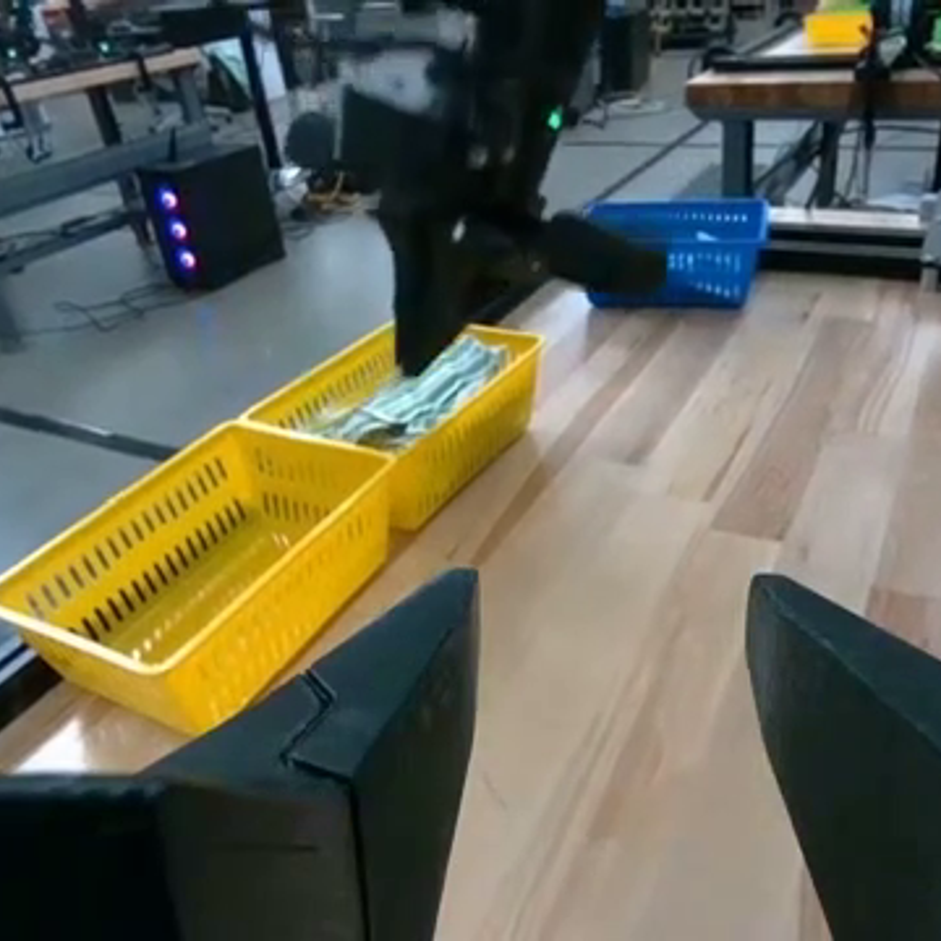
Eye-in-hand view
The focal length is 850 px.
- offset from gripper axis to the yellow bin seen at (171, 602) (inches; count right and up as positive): (-7.7, -5.7)
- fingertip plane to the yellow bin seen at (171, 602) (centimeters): 27.3
